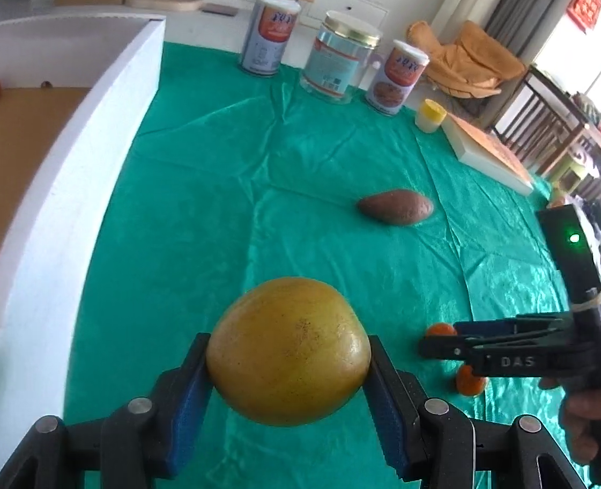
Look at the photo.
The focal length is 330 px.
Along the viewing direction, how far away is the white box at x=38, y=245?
around 0.121 meters
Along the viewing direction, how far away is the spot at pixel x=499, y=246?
around 0.414 meters
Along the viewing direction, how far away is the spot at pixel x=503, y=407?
around 0.262 meters
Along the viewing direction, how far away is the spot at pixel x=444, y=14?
around 2.083 meters
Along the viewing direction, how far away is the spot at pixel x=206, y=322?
around 0.222 meters
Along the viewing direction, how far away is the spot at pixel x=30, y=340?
around 0.114 meters
